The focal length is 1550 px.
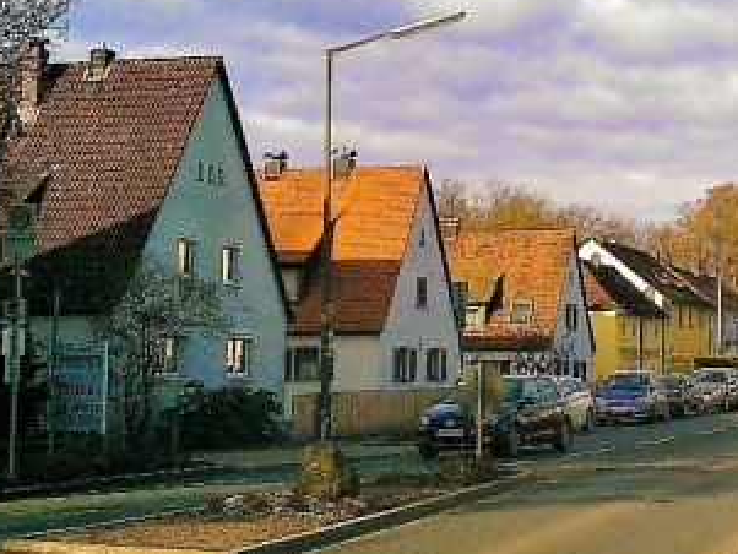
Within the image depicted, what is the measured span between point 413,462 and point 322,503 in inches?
483

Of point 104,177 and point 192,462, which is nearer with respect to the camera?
point 192,462

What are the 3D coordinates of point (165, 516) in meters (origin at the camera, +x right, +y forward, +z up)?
(-2.42, 18.35, -2.84)

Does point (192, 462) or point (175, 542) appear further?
point (192, 462)

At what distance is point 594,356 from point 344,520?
5716cm

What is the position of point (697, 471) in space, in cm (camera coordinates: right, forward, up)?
(579, 2761, -344)

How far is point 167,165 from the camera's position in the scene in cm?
3866

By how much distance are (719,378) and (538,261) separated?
29.0ft

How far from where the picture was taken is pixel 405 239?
167 ft

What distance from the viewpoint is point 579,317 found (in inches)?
2695

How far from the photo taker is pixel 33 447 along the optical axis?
28.5 metres

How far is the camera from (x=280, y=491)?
2003cm

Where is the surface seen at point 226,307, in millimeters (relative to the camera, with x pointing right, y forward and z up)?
(-3765, 40980, -812)

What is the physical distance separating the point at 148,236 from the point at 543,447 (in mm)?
10628

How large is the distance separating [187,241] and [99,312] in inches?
180

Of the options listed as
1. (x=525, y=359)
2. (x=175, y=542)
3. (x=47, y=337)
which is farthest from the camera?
(x=525, y=359)

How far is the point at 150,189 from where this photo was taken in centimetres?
3824

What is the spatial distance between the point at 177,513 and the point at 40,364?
13.6 m

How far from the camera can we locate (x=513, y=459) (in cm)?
3091

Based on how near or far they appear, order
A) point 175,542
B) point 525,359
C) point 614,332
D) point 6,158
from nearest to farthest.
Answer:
point 175,542
point 6,158
point 525,359
point 614,332

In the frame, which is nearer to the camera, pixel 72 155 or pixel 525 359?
pixel 72 155

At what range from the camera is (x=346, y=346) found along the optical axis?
48782 mm

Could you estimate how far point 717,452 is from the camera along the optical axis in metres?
33.7
